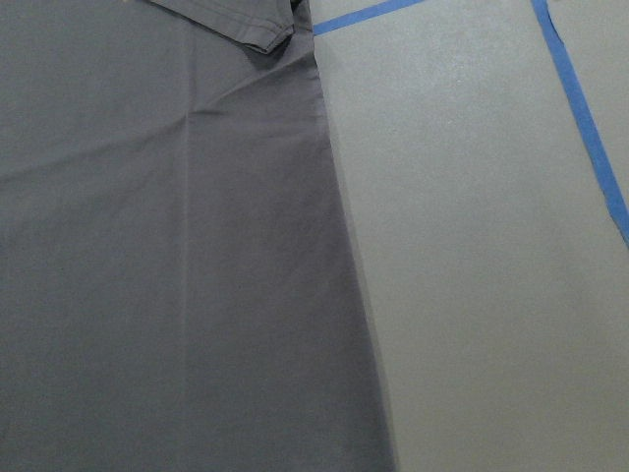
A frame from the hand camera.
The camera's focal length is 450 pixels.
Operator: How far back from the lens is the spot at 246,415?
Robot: 291 mm.
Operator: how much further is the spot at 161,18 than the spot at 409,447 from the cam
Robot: 136 mm.
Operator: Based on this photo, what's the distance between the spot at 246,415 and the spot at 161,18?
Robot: 338 mm.
